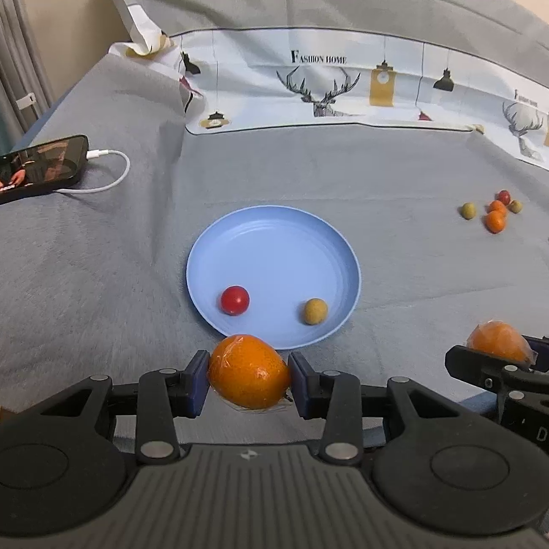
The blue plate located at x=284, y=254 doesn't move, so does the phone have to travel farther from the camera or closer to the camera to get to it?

Farther.

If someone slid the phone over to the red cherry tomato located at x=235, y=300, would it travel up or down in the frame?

Down.

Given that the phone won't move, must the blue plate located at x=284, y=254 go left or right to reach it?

Left.

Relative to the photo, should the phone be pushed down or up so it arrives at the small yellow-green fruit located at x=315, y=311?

Down.

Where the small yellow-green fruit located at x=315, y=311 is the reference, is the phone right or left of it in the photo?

Left.

